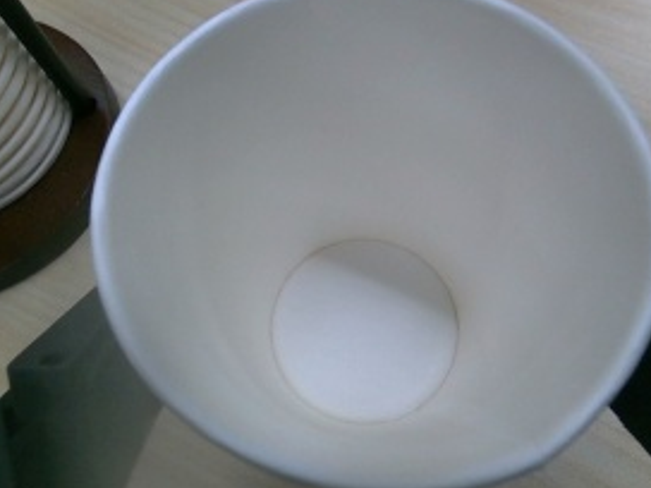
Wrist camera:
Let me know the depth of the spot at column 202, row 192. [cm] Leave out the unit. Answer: 8.3
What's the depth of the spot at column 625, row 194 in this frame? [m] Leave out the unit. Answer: 0.080
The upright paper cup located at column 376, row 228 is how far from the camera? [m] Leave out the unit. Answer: 0.149
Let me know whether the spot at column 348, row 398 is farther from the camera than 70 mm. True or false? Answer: True
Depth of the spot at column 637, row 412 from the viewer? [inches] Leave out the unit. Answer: 3.2
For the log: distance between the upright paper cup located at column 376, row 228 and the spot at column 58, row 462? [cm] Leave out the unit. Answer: 10.3
